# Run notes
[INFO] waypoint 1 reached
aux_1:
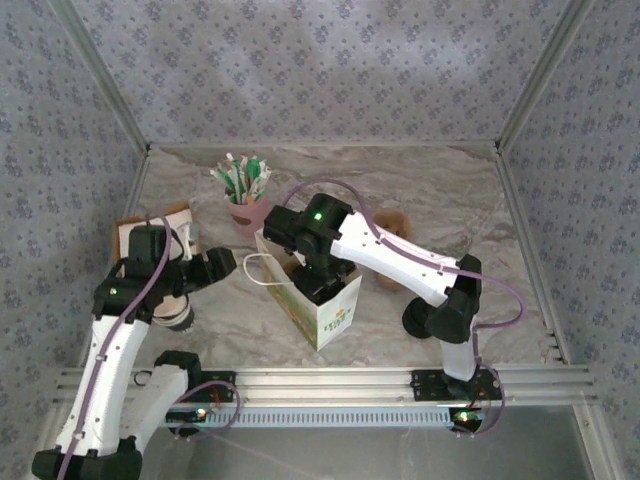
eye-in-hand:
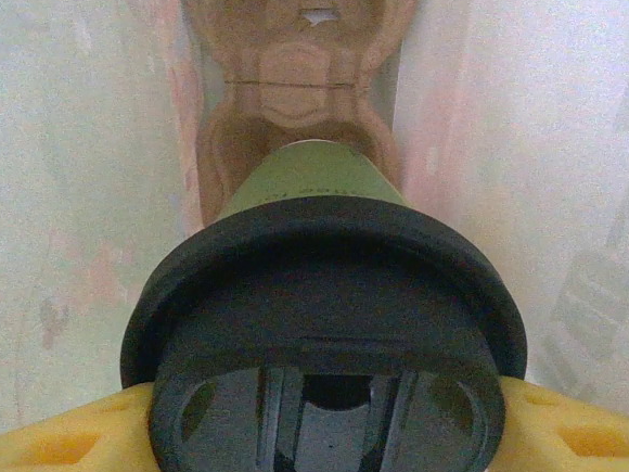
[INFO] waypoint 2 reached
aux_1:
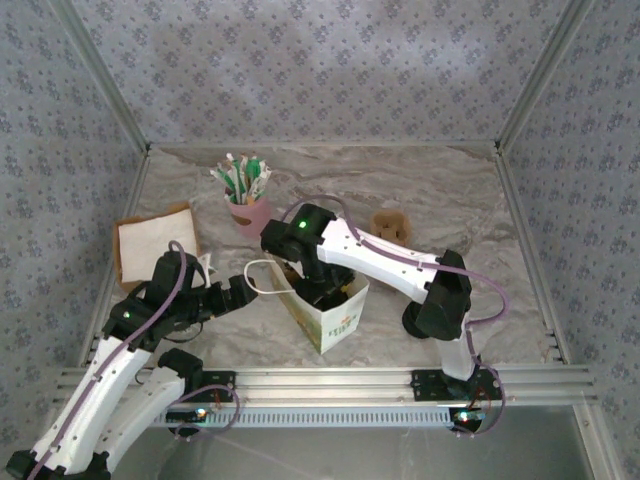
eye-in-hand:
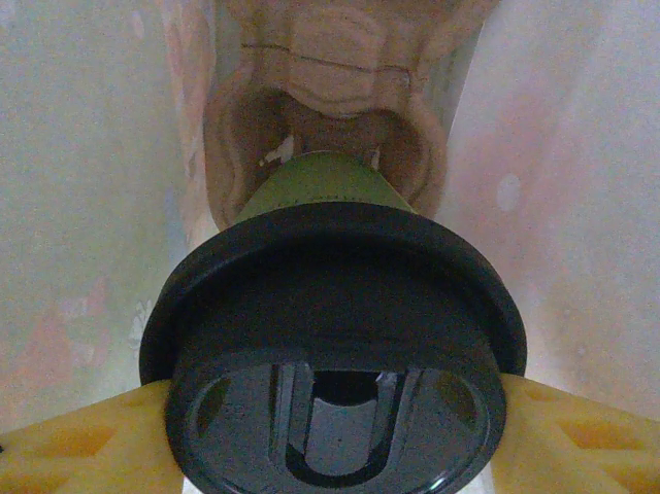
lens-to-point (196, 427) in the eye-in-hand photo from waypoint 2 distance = 8 centimeters
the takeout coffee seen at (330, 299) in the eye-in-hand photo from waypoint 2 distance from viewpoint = 8 centimeters
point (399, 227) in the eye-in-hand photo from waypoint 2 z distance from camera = 9 centimeters
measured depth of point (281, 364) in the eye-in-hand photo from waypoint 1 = 7 centimeters
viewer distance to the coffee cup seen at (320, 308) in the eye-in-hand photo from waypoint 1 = 7 centimeters
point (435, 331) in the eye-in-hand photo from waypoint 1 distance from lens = 7 centimeters
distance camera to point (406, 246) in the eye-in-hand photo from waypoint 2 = 9 centimeters
